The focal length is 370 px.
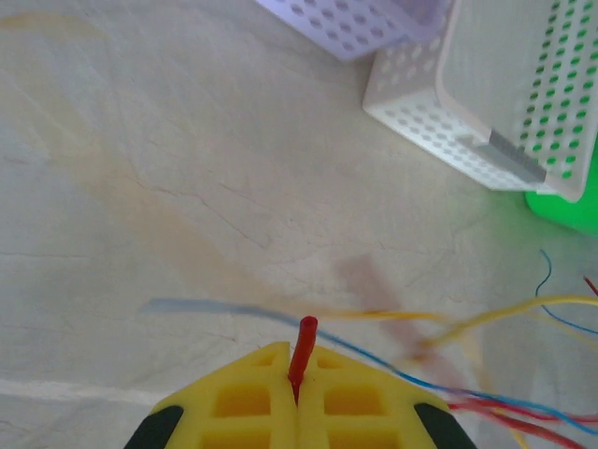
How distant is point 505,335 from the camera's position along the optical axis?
1.388 feet

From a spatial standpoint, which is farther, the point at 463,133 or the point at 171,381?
the point at 463,133

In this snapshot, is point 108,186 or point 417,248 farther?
point 417,248

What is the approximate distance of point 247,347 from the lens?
0.26m

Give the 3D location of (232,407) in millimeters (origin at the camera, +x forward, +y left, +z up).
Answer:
(72, 12, -36)

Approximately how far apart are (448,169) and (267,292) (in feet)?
0.71

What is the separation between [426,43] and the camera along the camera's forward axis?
23.8 cm

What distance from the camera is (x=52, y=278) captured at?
20.0 centimetres

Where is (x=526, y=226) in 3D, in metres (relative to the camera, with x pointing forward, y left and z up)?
(0.429, -0.275, -0.001)

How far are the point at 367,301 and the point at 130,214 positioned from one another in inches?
7.91

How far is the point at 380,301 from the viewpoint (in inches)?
12.69

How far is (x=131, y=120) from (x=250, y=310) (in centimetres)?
14.6

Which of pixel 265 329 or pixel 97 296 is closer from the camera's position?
pixel 97 296

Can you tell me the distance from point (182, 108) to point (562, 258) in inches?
19.87

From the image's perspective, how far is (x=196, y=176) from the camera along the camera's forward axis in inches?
9.29

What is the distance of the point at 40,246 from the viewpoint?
0.645 feet

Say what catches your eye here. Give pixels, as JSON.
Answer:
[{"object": "red cable", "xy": [302, 341]}]

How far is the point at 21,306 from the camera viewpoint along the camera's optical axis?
19.4 centimetres
